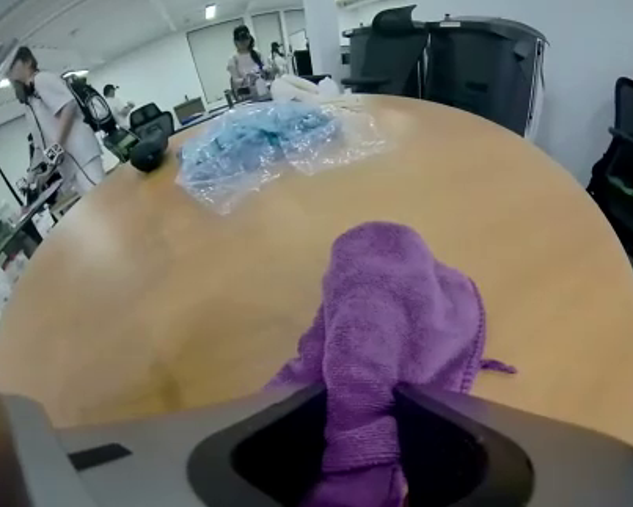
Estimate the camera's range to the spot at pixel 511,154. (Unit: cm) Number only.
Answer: 24.8
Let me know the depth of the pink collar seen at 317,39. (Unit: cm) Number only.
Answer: Not in frame.
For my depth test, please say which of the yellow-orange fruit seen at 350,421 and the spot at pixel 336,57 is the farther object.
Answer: Yellow-orange fruit not found.
